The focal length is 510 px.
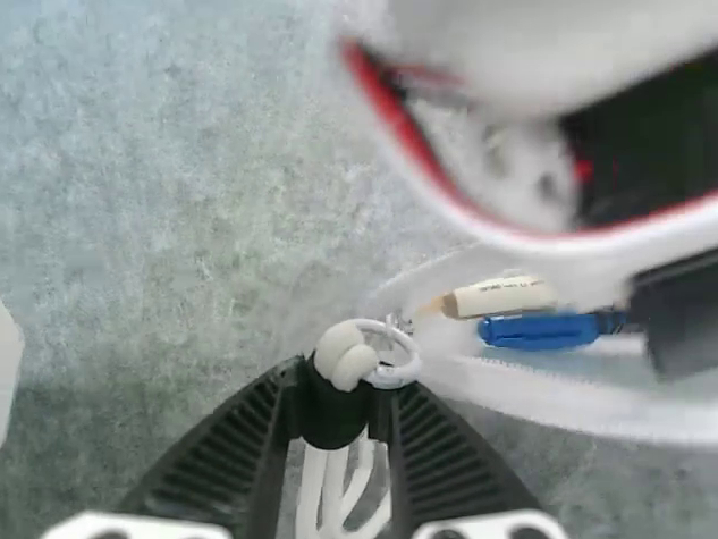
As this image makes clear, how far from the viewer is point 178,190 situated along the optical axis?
24.3 centimetres

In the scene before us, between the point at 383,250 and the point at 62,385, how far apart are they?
14.9 cm

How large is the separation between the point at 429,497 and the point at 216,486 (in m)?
0.036

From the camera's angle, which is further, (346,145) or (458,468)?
(346,145)

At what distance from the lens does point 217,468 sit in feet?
0.298

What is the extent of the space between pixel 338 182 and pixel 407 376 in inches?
6.54

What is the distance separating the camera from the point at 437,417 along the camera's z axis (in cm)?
10.7

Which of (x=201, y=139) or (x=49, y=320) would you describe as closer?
(x=49, y=320)

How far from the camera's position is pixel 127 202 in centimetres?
23.3

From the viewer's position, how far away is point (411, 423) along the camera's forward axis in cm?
10.6

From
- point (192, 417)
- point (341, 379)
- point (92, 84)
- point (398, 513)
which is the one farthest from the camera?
point (92, 84)

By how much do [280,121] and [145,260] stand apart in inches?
4.19

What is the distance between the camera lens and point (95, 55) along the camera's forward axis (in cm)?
26.7

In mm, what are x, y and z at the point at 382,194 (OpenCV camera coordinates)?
(13, -40, 275)

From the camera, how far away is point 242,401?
0.111 m

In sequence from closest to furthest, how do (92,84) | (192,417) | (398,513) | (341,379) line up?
1. (398,513)
2. (341,379)
3. (192,417)
4. (92,84)

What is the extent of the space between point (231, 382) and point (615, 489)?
180mm

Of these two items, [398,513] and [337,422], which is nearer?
[398,513]

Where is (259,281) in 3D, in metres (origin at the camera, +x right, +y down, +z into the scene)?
(-0.045, 0.006, 0.233)

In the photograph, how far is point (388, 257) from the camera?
0.258 m

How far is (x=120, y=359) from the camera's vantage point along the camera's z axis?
0.664 ft

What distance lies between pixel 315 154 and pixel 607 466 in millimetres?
211

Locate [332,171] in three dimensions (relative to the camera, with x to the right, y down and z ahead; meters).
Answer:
(-0.014, -0.052, 0.273)
